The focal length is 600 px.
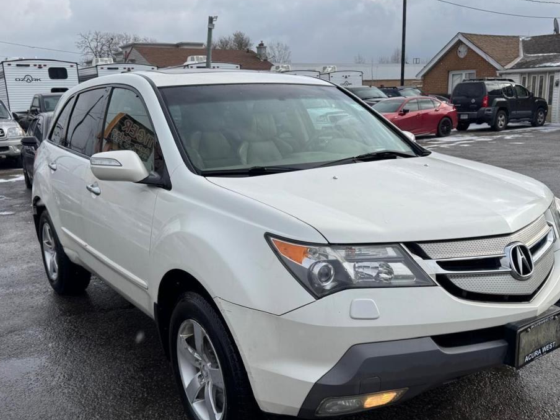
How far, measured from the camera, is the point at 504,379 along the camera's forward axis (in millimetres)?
3436

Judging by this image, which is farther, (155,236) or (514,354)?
(155,236)

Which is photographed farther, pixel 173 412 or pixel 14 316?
pixel 14 316

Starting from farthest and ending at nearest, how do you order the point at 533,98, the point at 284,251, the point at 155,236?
the point at 533,98
the point at 155,236
the point at 284,251

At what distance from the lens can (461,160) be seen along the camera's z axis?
383 cm

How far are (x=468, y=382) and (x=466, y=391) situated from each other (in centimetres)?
12

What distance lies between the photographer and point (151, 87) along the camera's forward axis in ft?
11.8

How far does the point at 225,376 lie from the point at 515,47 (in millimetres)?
36150

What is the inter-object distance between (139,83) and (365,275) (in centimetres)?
210

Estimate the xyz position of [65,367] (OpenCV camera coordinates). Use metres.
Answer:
(-1.38, 1.01, 3.90)

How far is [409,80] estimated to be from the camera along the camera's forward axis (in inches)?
2582

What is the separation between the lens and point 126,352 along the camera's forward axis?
13.4 feet

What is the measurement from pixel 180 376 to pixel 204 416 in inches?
10.4

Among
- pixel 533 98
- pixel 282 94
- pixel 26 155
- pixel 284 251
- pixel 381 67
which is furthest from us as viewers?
pixel 381 67

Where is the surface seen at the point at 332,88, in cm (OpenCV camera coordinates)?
(38, -87, 439)

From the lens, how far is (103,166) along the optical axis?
315 centimetres

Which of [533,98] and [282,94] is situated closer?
[282,94]

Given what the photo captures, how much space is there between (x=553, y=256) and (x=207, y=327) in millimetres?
1660

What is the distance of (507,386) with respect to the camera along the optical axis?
3352 mm

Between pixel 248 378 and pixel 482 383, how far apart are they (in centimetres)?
163

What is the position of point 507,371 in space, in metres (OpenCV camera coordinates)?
(1.36, 0.97, 3.53)

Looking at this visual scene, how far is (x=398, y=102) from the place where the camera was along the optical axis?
20.3 metres

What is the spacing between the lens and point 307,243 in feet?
7.56
